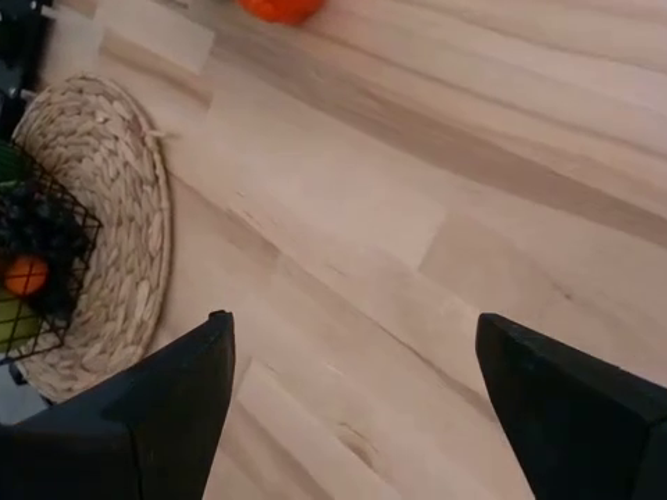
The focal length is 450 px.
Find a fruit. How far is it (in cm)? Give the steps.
Location: (28, 270)
Edge pixels: (10, 290), (41, 260)
Size in the image = sqrt((41 - 10)**2 + (290 - 260)**2) = 43 px
True size ~ 4.1 cm
Depth = focal length * true size / size in the image = 450 * 4.1 / 43 = 42.9 cm
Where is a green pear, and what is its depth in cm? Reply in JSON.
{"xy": [7, 332], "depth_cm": 44.8}
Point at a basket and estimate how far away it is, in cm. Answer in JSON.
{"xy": [28, 235], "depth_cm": 41.4}
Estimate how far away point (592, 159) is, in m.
0.248
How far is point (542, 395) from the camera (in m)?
0.081
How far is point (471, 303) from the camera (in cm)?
28.2
